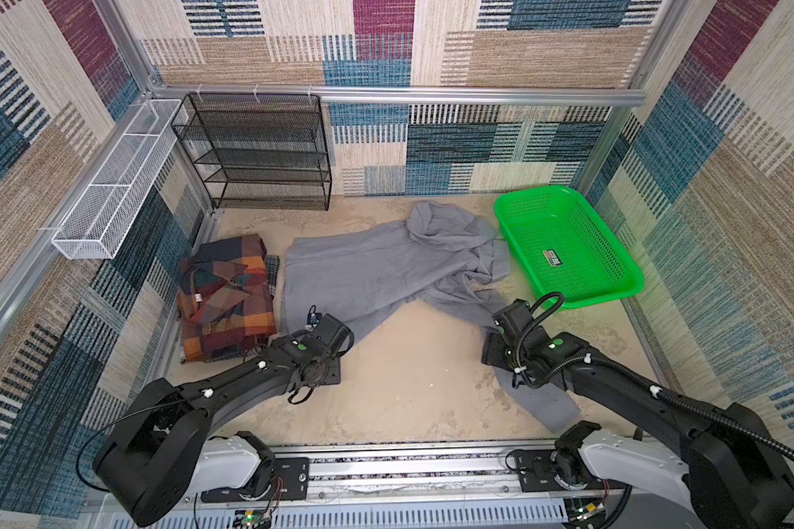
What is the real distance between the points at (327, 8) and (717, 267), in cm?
95.8
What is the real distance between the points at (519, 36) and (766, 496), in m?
0.881
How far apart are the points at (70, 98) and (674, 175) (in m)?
1.252
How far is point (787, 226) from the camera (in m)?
0.626
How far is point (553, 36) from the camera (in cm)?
89.0
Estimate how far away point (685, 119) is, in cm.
83.1
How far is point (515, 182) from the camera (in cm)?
124.9
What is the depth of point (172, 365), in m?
0.921
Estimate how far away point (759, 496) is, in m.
0.415
